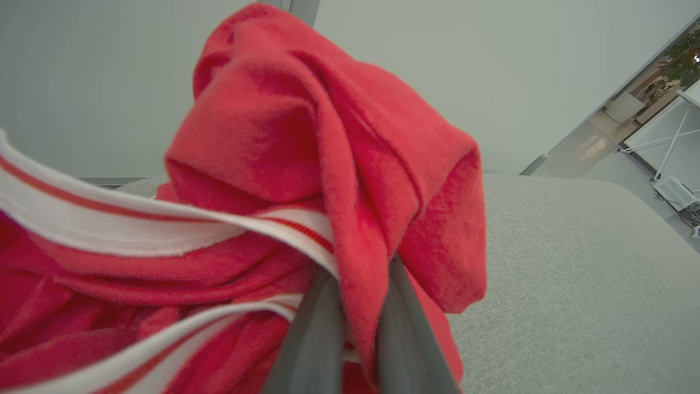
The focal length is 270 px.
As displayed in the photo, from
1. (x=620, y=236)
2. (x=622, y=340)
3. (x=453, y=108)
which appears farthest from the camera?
(x=453, y=108)

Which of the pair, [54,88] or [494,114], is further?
[494,114]

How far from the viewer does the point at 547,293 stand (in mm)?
260

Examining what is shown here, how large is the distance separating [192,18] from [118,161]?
28.4 centimetres

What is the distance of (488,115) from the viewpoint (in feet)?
2.19

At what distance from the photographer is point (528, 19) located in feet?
1.59

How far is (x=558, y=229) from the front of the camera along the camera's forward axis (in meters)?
0.35

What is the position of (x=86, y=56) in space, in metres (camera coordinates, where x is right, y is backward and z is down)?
(-0.340, -0.328, -0.180)

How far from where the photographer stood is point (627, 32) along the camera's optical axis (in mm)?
569

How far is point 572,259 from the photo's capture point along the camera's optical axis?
31.5cm

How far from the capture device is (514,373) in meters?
0.19

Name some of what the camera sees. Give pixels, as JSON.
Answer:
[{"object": "garment", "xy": [307, 163]}]

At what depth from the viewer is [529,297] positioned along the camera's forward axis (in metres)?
0.25

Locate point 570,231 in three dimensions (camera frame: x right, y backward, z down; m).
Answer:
(0.295, -0.351, 0.047)

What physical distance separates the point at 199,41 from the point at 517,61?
1.971 feet

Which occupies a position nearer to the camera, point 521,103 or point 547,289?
point 547,289

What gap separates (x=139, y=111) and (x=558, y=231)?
2.046 ft

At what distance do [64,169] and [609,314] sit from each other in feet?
2.59
